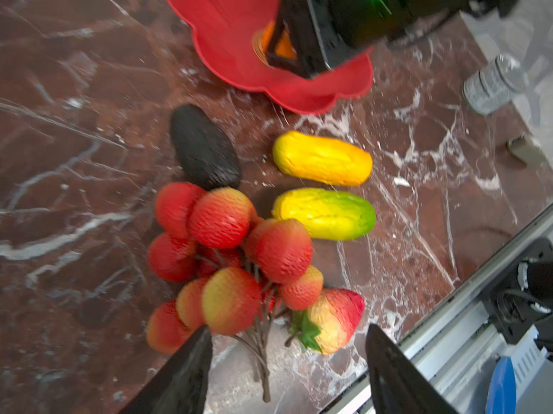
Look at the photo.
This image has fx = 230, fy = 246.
Is the yellow-green fruit @ <324, 214> out past 20 in from the camera? (yes/no) Answer: No
The strawberry @ <336, 319> or the yellow-orange fruit @ <322, 157>, farther from camera? Answer: The yellow-orange fruit
Compare the depth of the counter @ <48, 180> and pixel <432, 278>. Which is farther? Answer: Pixel <432, 278>
If I'm looking through this camera, how far away is pixel <149, 192>? Answer: 9.0 in
